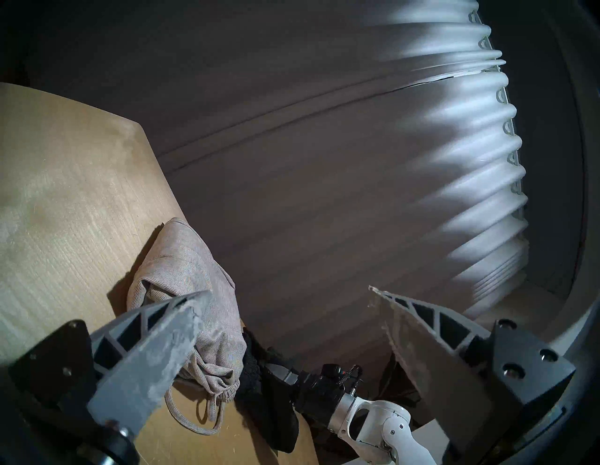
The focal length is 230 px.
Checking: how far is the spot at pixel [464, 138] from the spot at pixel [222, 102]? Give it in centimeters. about 138 cm
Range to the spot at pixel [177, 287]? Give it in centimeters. about 25 cm
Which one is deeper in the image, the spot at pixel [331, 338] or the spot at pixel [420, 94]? the spot at pixel [331, 338]
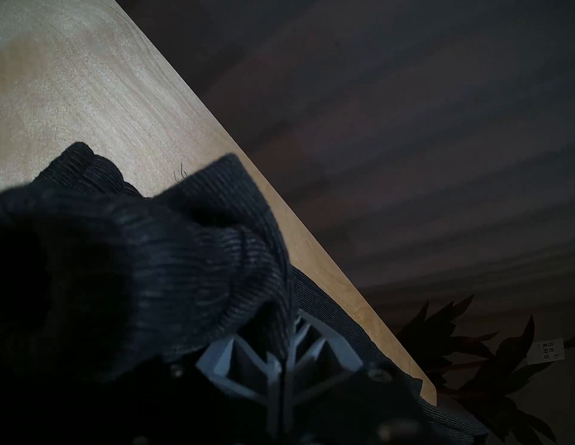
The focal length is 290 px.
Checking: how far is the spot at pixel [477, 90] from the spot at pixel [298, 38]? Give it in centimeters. about 41 cm
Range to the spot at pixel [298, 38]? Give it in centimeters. about 62 cm
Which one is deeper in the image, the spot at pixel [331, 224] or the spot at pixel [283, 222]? the spot at pixel [331, 224]
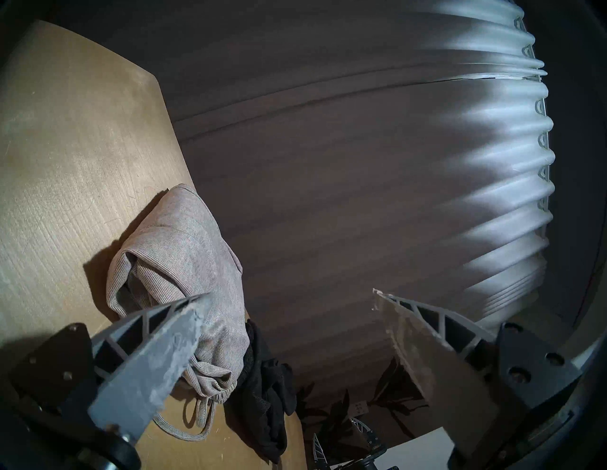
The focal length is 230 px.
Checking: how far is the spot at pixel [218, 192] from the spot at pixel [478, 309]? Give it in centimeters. about 189 cm
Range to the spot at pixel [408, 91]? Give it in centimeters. about 97 cm
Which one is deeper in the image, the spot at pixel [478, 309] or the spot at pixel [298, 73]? the spot at pixel [478, 309]
